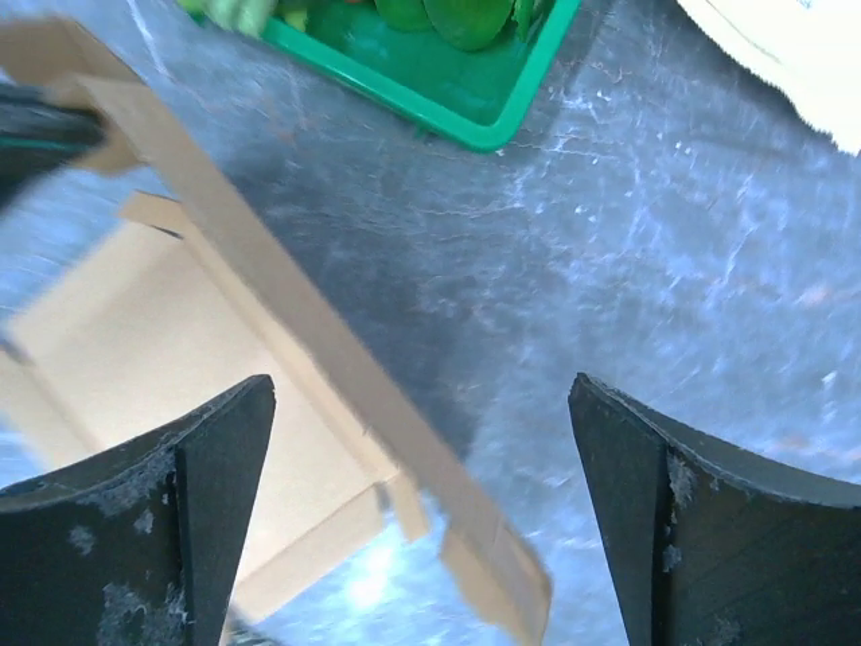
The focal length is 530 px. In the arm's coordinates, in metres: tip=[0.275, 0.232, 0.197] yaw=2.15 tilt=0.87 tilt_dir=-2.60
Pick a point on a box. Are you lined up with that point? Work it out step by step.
Box: at (186, 295)
Where the gripper would land, going straight down: (410, 349)
Offset right in the picture ~ -0.135 m
Offset up in the picture ~ 0.036 m
Picture right, in the arm's axes = (cos(yaw), sin(yaw)) = (cos(2.15), sin(2.15)) = (-0.547, 0.837)
Picture up, in the arm's axes = (-sin(yaw), cos(yaw)) = (-0.837, -0.547)
Move = offset right * picture right + offset up * picture up = -0.135 * (-0.547, 0.837) + 0.036 * (-0.837, -0.547) = (0.044, -0.133) m
Goal = tip + move = (0.275, 0.232) + (0.044, -0.133) = (0.319, 0.099) m
Length of the move = sqrt(0.044**2 + (-0.133)**2) = 0.140 m
Lined up (within 0.02 m)? 0.140 >= 0.02, so no
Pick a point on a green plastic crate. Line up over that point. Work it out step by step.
Green plastic crate: at (471, 97)
Where the gripper would land, going straight down: (410, 349)
Offset right in the picture ~ 0.039 m
Offset up in the picture ~ 0.157 m
Picture right, in the arm's axes = (cos(yaw), sin(yaw)) = (cos(2.15), sin(2.15)) = (-0.547, 0.837)
Picture up, in the arm's axes = (-sin(yaw), cos(yaw)) = (-0.837, -0.547)
Move = offset right * picture right + offset up * picture up = 0.039 * (-0.547, 0.837) + 0.157 * (-0.837, -0.547) = (-0.153, -0.053) m
Goal = tip + move = (0.275, 0.232) + (-0.153, -0.053) = (0.122, 0.179) m
Length of the move = sqrt((-0.153)**2 + (-0.053)**2) = 0.162 m
Lined up already (within 0.02 m)? 0.162 >= 0.02, so no
